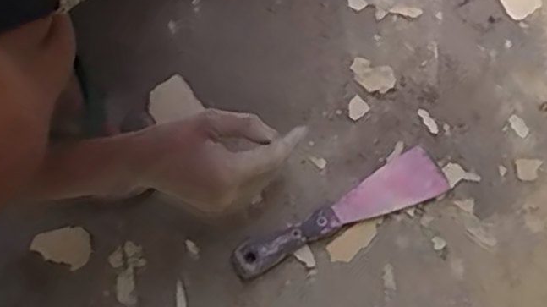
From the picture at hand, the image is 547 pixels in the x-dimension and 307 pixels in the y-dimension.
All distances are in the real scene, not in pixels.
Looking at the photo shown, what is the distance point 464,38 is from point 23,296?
0.492m

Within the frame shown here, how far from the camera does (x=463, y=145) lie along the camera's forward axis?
0.623m

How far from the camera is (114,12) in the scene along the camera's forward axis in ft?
2.186

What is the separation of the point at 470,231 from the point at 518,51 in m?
0.184

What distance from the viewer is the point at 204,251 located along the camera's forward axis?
60.5cm

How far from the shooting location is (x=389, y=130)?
0.628 m

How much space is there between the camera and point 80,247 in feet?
1.985

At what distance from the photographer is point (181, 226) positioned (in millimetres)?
614

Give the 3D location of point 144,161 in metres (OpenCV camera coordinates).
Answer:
(-0.099, 0.006, 0.511)

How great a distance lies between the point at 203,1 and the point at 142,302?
0.302m

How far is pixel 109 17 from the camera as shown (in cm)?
66.4

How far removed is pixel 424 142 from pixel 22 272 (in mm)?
404

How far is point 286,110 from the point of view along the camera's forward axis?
636mm

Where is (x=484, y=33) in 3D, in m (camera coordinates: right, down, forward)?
(0.206, -0.118, 0.654)

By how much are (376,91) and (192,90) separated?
17.8 cm

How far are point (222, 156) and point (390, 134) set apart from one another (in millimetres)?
184

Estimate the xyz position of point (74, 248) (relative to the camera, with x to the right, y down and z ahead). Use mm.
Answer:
(-180, 86, 603)

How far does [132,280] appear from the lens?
1.958 feet
